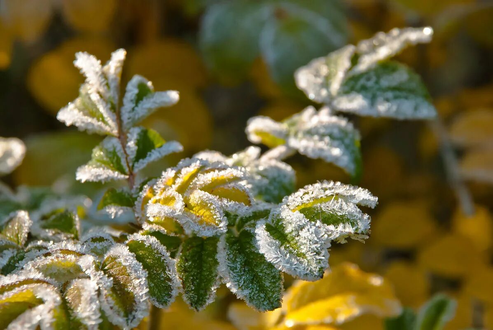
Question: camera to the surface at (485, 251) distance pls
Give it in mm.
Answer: About 273 mm

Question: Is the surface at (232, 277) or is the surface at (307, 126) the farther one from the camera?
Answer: The surface at (307, 126)

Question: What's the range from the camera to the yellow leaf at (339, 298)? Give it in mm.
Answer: About 191 mm

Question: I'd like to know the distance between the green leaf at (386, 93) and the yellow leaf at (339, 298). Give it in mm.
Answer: About 51 mm

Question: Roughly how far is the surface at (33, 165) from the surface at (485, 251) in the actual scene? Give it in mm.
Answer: About 162 mm

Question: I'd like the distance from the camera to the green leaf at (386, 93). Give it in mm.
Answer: About 191 mm

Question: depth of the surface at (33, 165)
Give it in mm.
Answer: About 280 mm

